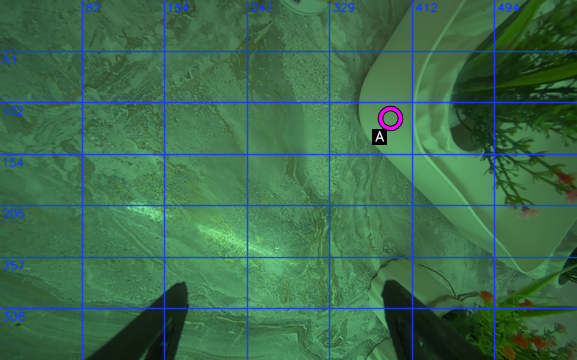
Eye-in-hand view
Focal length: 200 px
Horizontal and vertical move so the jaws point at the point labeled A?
Shift it 8.3 centimetres to the right and 5.4 centimetres up.
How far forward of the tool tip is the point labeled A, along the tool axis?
Approx. 10.1 centimetres.
